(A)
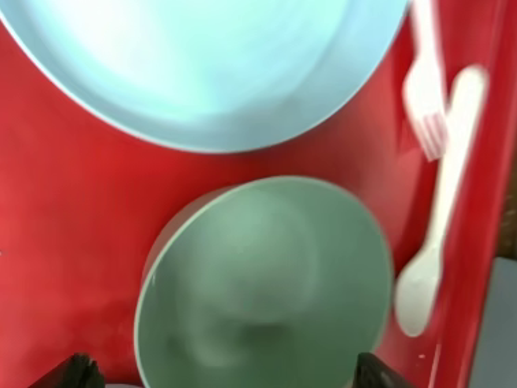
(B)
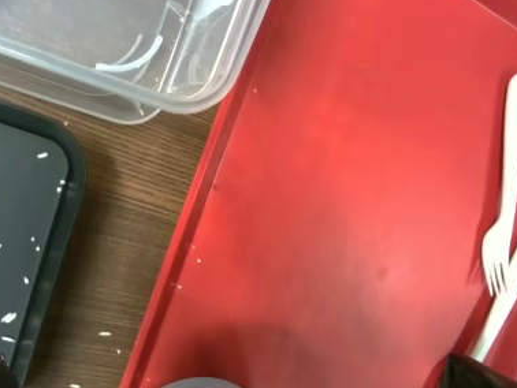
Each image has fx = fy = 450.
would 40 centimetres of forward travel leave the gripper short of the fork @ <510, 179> Nope
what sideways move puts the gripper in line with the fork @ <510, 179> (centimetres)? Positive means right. 20.1
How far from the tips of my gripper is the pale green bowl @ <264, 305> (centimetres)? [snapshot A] 14.4
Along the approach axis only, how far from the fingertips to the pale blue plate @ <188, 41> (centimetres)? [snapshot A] 13.2
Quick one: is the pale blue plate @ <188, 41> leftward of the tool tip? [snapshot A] Yep
